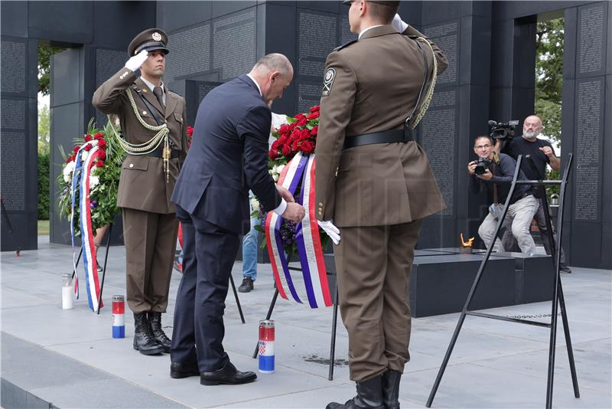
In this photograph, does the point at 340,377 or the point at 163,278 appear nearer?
the point at 340,377

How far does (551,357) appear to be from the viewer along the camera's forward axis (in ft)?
12.0

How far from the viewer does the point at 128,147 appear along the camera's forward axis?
17.3ft

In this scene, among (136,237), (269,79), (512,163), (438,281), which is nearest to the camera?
(269,79)

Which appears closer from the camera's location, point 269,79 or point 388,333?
point 388,333

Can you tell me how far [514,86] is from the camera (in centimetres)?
1177

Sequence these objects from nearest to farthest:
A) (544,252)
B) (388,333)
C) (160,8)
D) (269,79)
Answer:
(388,333), (269,79), (544,252), (160,8)

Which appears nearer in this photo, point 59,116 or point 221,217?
point 221,217

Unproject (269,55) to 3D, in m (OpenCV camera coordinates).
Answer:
(-0.21, -0.84, 4.24)

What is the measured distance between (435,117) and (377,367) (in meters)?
9.07

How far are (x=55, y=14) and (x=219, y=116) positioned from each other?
9990 millimetres

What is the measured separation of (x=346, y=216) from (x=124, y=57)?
439 inches

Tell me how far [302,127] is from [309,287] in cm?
102

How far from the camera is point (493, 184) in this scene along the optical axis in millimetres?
8633

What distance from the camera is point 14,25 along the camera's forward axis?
1239cm

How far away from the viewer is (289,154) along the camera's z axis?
189 inches

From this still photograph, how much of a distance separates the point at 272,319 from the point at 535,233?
802cm

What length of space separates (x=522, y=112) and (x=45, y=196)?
17916mm

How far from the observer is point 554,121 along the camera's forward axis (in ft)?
81.1

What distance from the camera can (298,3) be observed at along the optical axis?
10.6 metres

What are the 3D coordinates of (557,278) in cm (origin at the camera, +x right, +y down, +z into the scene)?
(128, 37, 381)

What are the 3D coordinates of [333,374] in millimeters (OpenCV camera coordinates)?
(164, 997, 4395)

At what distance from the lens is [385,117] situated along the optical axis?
11.3ft
